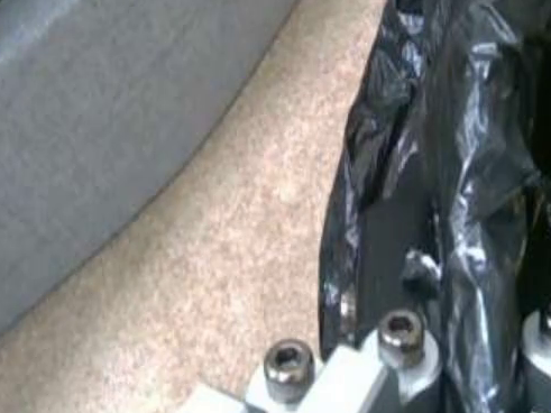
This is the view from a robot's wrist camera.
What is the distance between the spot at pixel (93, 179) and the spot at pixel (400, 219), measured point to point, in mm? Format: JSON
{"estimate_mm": 413}
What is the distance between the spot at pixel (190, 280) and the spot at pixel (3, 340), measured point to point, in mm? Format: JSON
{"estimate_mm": 172}
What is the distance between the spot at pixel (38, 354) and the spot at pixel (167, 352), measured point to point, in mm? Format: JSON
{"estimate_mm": 121}
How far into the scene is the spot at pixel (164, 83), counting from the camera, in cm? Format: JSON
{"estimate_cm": 48.9}
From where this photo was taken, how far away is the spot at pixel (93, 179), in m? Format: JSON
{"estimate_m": 0.488}
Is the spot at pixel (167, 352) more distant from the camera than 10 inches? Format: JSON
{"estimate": true}
